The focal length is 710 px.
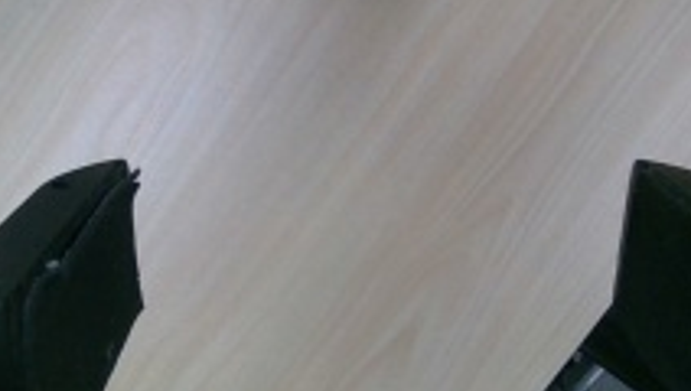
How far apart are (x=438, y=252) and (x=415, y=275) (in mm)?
15

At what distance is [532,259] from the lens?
13.56 inches

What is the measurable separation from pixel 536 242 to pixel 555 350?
0.05 meters

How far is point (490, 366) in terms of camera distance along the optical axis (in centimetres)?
35.2

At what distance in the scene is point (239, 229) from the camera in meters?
0.33

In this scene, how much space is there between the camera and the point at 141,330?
1.114 feet

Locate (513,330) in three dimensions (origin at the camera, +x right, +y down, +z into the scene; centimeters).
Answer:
(8.0, 6.5, 35.0)

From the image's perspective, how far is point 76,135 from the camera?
322 millimetres

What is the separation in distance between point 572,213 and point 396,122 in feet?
0.31

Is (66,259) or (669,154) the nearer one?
(66,259)

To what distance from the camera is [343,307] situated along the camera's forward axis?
1.127ft

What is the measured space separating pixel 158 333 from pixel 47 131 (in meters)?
0.11

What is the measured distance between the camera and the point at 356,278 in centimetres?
34.1

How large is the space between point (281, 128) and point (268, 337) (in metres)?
0.10

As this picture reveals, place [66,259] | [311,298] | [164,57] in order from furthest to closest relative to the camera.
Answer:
[311,298] > [164,57] > [66,259]

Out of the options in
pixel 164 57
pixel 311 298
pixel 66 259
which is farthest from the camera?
pixel 311 298

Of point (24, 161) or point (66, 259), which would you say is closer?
point (66, 259)

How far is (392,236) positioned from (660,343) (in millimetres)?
246

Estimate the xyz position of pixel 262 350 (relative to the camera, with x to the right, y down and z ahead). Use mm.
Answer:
(-41, 75, 345)

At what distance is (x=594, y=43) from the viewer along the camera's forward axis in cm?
32.9

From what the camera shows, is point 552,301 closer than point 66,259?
No

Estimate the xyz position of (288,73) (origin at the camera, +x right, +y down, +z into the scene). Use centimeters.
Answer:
(-2.7, -5.7, 32.4)

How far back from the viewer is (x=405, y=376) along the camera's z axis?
1.151 ft
